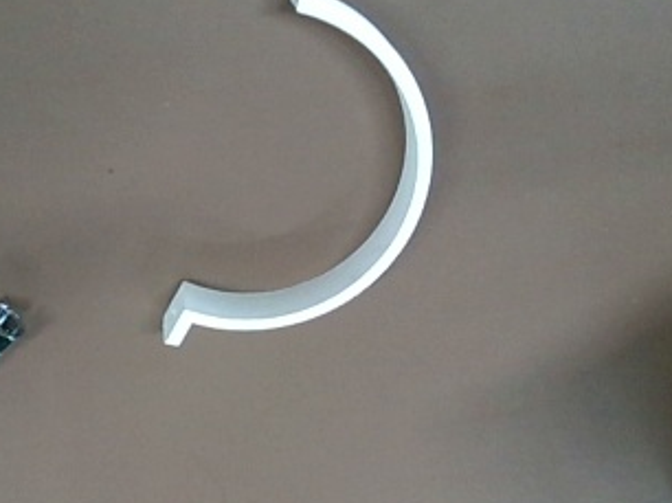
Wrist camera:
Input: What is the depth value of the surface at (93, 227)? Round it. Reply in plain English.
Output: The distance between the lens and the surface at (93, 227) is 40 cm.
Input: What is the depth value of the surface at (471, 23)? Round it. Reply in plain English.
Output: The distance between the lens and the surface at (471, 23) is 40 cm.
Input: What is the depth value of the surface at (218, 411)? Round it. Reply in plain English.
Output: The distance between the lens and the surface at (218, 411) is 46 cm.
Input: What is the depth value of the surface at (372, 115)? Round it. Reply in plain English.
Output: The distance between the lens and the surface at (372, 115) is 41 cm.
